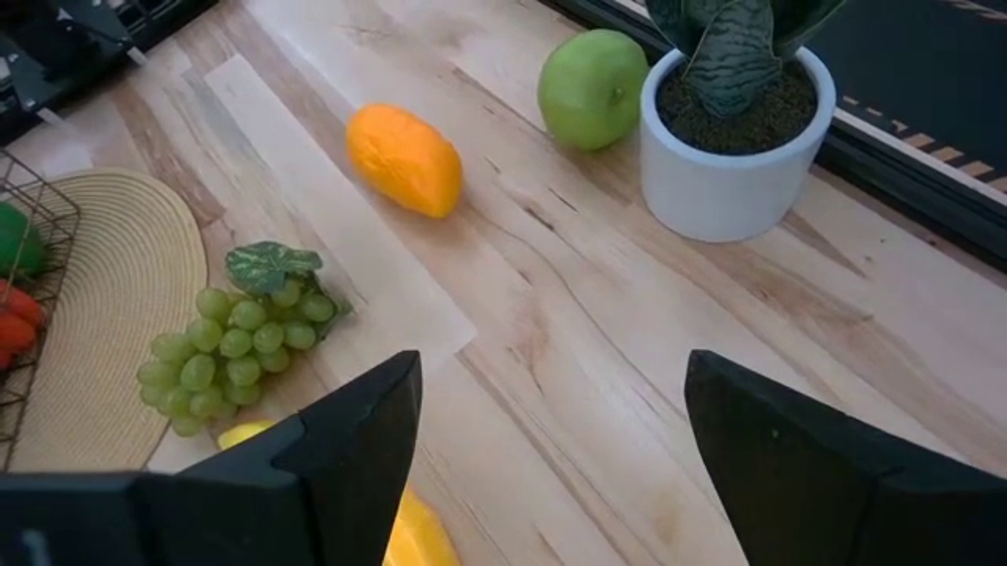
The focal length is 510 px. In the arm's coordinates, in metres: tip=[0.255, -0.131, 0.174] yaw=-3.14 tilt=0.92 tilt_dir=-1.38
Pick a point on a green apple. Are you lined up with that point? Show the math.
Green apple: at (592, 76)
Spot straight below the gripper: (614, 498)
Error right in the picture ~ 0.013 m, after correcting for the viewing angle (in raw pixels, the point is left of the landing spot)
Error up in the picture ~ 0.228 m
Picture right, in the arm's axes = (cos(yaw), sin(yaw)) = (cos(-3.14), sin(-3.14)) = (-1.000, -0.002)
Picture up, in the arm's axes = (-sin(yaw), cos(yaw)) = (0.002, -1.000)
Move = error right * picture right + error up * picture up = 0.013 * (-1.000, -0.002) + 0.228 * (0.002, -1.000) = (-0.013, -0.228) m
Target = tip + move = (0.255, -0.131) + (-0.013, -0.228) = (0.242, -0.359) m
Length of the move = sqrt((-0.013)**2 + (-0.228)**2) = 0.228 m
Lined up (within 0.02 m)? 0.228 >= 0.02, so no
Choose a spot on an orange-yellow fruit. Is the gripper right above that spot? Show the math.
Orange-yellow fruit: at (403, 158)
Spot straight below the gripper: (614, 498)
Error right in the picture ~ -0.111 m
Error up in the picture ~ 0.199 m
Picture right, in the arm's axes = (cos(yaw), sin(yaw)) = (cos(-3.14), sin(-3.14)) = (-1.000, -0.002)
Picture up, in the arm's axes = (-sin(yaw), cos(yaw)) = (0.002, -1.000)
Move = error right * picture right + error up * picture up = -0.111 * (-1.000, -0.002) + 0.199 * (0.002, -1.000) = (0.111, -0.199) m
Target = tip + move = (0.255, -0.131) + (0.111, -0.199) = (0.366, -0.330) m
Length of the move = sqrt(0.111**2 + (-0.199)**2) = 0.228 m
Lined up (within 0.02 m)? 0.228 >= 0.02, so no
